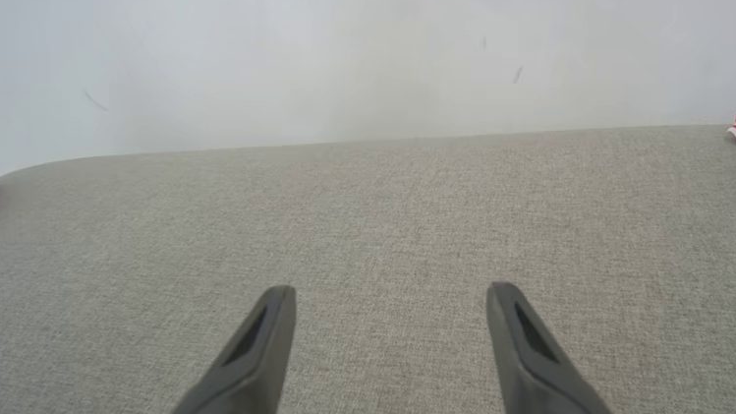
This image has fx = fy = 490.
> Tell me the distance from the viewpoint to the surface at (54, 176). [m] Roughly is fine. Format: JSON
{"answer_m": 0.48}
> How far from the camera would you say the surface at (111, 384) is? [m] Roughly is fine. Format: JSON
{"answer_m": 0.21}
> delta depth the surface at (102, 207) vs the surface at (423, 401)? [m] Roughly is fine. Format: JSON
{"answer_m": 0.20}
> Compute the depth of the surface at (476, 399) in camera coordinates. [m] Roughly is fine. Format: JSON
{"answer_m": 0.16}
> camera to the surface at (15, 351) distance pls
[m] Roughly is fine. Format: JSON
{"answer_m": 0.24}
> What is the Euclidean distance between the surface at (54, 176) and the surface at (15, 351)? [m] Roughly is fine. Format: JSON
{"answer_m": 0.29}
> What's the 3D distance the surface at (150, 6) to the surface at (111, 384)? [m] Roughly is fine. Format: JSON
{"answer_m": 0.50}
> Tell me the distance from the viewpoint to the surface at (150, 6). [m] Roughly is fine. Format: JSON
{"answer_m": 0.58}
